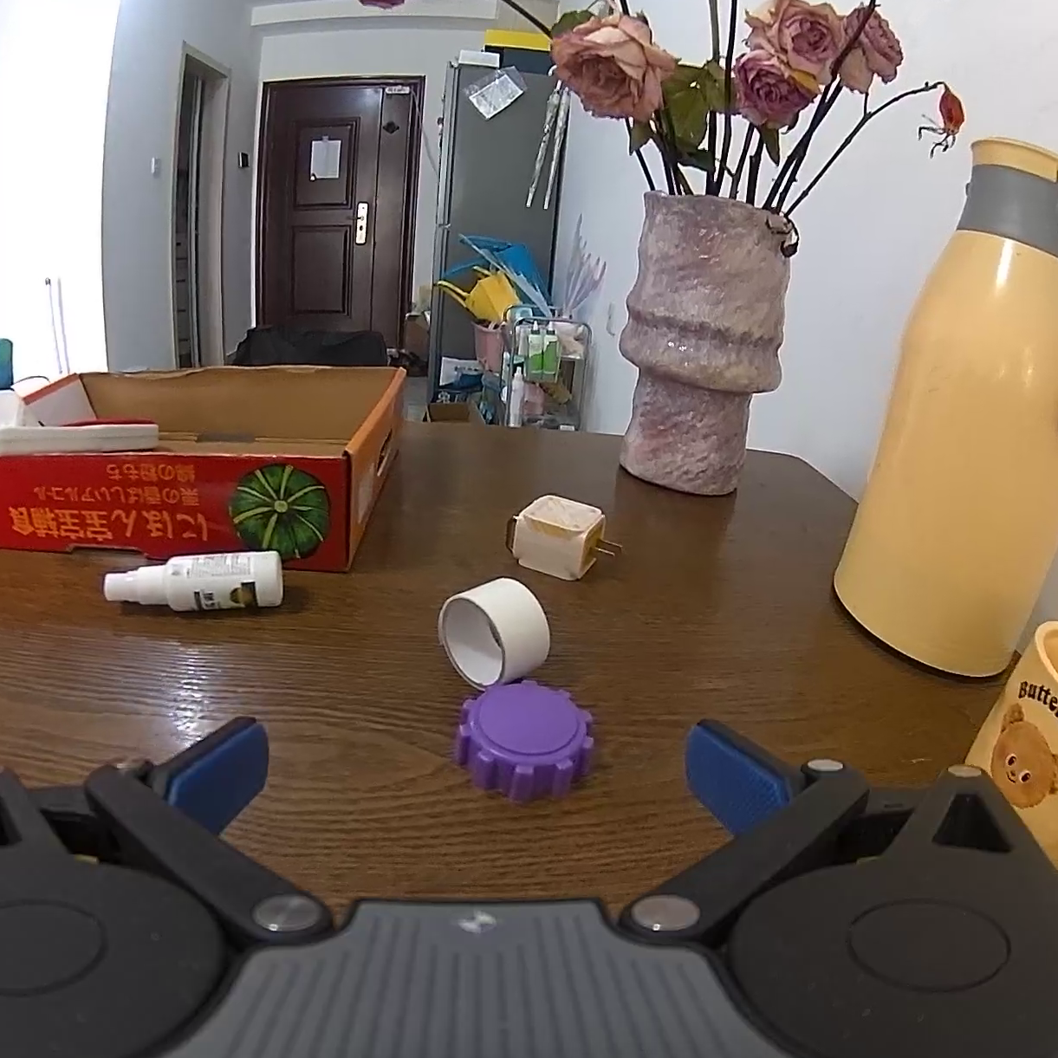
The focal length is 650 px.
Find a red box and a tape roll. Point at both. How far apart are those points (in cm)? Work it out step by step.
Red box: at (277, 460), depth ≈ 32.6 cm
Tape roll: at (499, 625), depth ≈ 26.2 cm
Offset in the image plane ≈ 14.0 cm
Depth offset = 32.6 − 26.2 = 6.4 cm
Distance = √(offset in the image plane² + depth offset²) = √(14.0² + 6.4²) = 15.4 cm
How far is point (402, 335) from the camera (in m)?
4.492
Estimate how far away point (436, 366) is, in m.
2.999
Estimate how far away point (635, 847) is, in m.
0.213
